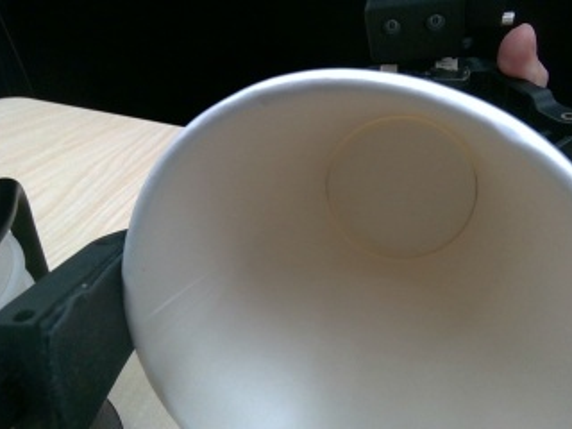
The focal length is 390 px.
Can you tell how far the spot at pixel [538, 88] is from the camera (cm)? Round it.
15 centimetres
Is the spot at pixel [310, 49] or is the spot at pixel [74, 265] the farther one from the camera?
the spot at pixel [310, 49]
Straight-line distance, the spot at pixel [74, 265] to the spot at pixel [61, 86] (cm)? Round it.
124 centimetres
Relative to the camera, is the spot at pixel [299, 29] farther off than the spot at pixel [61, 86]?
no
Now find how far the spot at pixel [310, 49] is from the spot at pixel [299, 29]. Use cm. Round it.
4 centimetres
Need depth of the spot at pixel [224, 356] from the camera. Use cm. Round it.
8 centimetres
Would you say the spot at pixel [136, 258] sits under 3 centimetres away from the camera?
no
